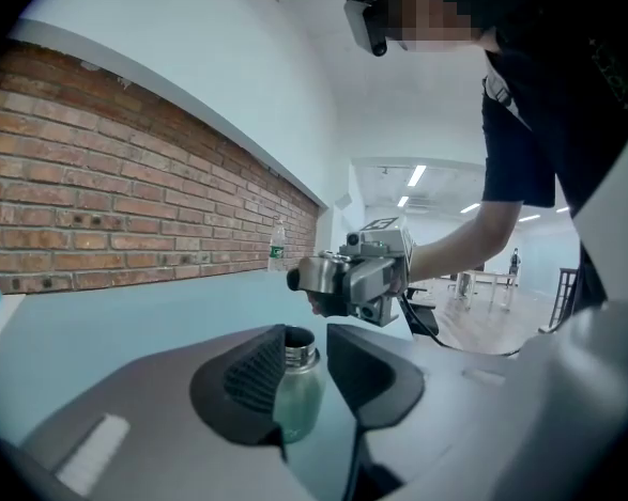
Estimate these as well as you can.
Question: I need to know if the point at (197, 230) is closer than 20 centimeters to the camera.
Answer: No

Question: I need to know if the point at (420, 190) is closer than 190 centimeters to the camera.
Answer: No

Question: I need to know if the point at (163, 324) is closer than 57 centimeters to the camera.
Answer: Yes

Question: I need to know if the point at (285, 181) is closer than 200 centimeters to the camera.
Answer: Yes

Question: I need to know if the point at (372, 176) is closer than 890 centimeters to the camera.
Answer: Yes

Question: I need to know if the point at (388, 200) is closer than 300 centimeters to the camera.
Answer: No

